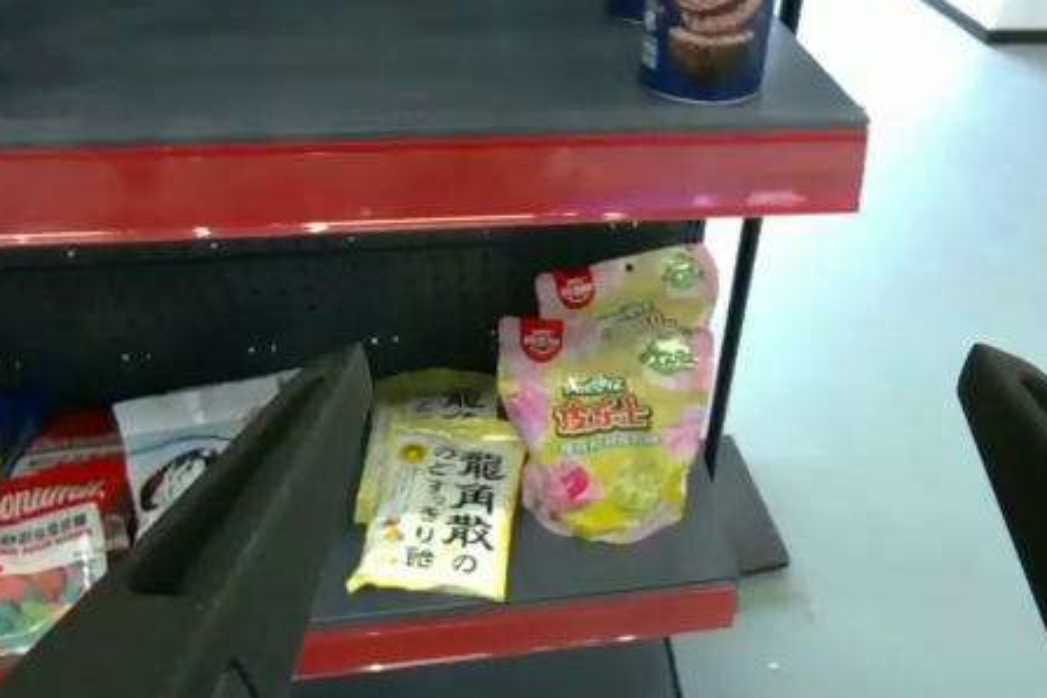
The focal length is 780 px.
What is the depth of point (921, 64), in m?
2.88
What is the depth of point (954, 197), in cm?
218.5
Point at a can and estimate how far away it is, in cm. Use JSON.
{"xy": [706, 22], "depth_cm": 36.8}
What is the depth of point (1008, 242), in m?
2.05
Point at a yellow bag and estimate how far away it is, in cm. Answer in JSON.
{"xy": [446, 507], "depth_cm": 69.8}
